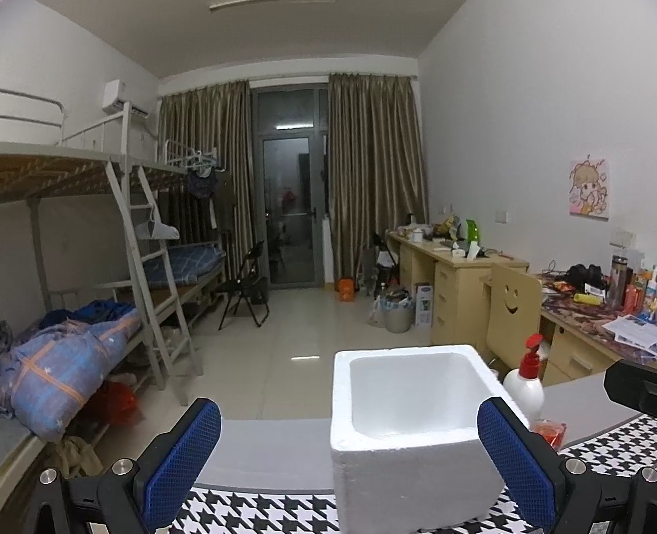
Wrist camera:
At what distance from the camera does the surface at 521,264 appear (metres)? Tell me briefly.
Close to 1.77 m.
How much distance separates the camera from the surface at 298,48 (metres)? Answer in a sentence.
Its depth is about 3.16 m.
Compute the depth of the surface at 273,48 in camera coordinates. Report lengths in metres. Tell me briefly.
Estimated at 3.11 m.
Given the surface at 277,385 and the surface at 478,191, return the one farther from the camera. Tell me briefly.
Farther: the surface at 478,191
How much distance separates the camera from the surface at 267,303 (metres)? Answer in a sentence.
It's 3.50 m away.
